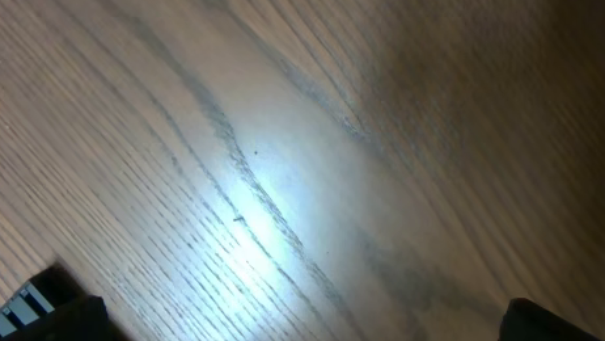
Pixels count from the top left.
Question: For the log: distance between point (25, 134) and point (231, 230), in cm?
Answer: ~13.9 cm

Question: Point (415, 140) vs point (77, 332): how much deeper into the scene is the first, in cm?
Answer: ~13.4 cm

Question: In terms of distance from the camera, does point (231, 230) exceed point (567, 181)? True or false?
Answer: true

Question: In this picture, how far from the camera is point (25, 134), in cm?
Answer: ~25.4 cm

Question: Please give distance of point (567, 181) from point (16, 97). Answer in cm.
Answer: ~31.0 cm

